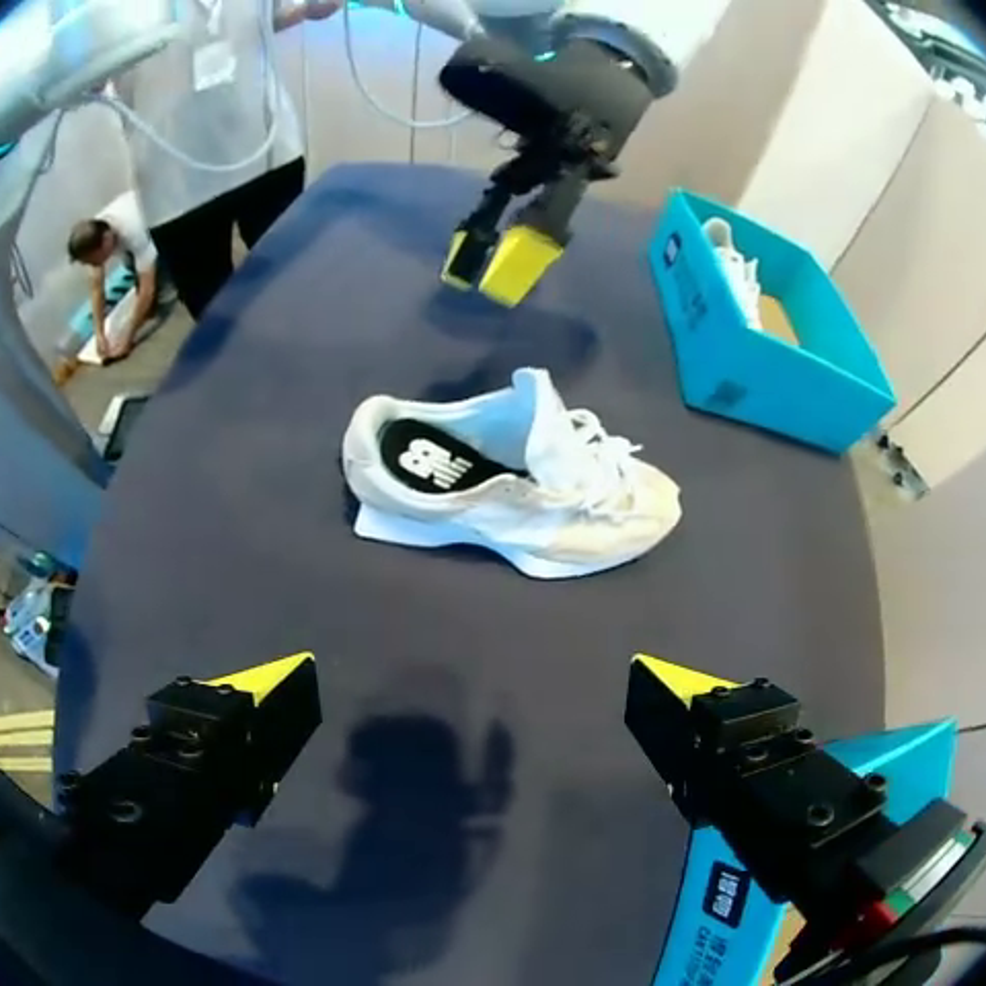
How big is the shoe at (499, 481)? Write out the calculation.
Physical size: about 21.8 cm
Edges: (360, 505), (636, 458)
Size in pixels = sqrt((636 - 360)^2 + (505 - 458)^2) = 280 px
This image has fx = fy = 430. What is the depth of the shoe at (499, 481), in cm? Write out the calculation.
Distance from the camera = focal length * physical size / size in pixels = 430 * 21.8 / 280 = 33.5 cm
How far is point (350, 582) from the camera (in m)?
0.35
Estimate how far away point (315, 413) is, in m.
0.42
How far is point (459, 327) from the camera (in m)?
0.48
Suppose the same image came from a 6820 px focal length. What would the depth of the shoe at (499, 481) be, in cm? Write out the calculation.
Distance from the camera = focal length * physical size / size in pixels = 6820 * 21.8 / 280 = 531.0 cm
